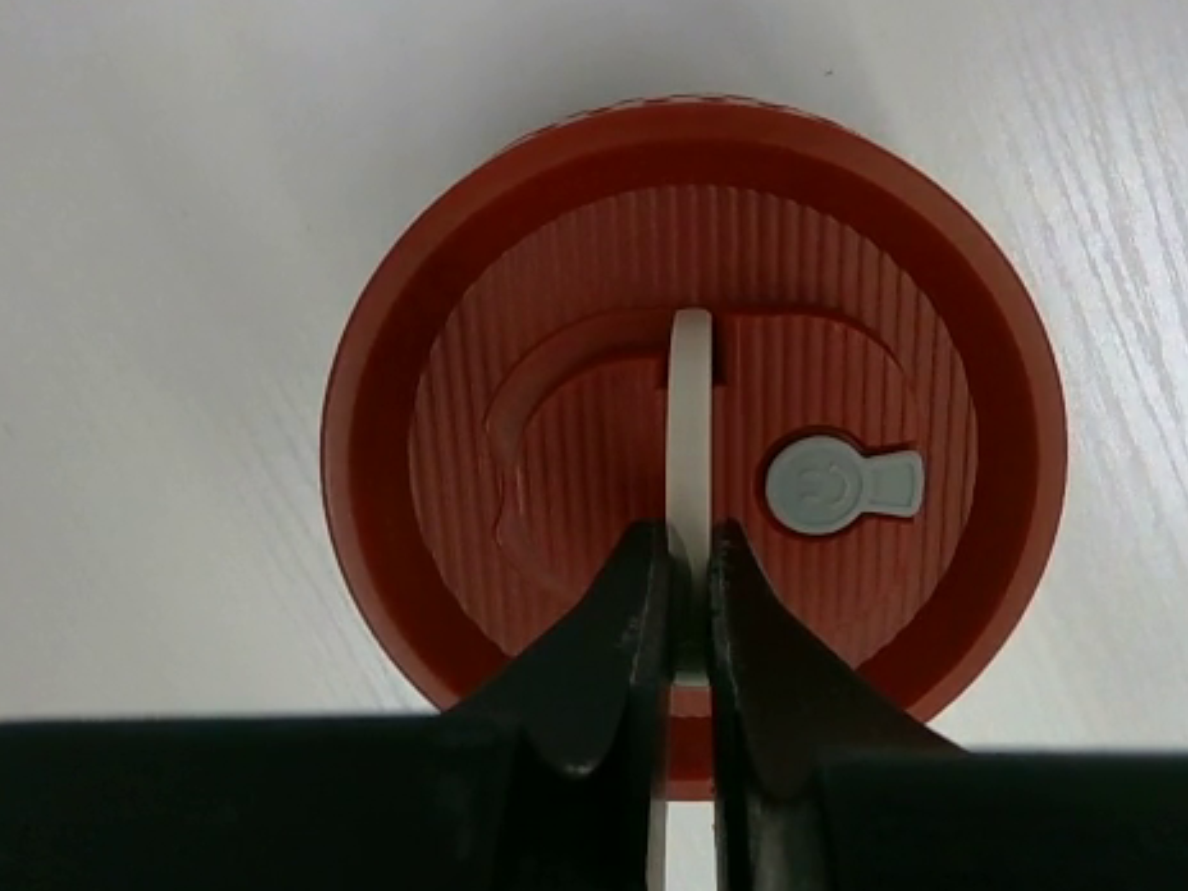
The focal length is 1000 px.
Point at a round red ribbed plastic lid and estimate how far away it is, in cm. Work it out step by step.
Location: (497, 377)
Edge pixels: (329, 396), (1064, 415)
Apparent size = sqrt((1064 - 329)^2 + (415 - 396)^2) = 735 px
Physical size ≈ 10.8 cm
Distance = focal length * physical size / apparent size = 1000 * 10.8 / 735 = 14.7 cm
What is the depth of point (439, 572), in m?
0.156
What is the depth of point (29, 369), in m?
0.210
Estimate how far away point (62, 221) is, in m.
0.202
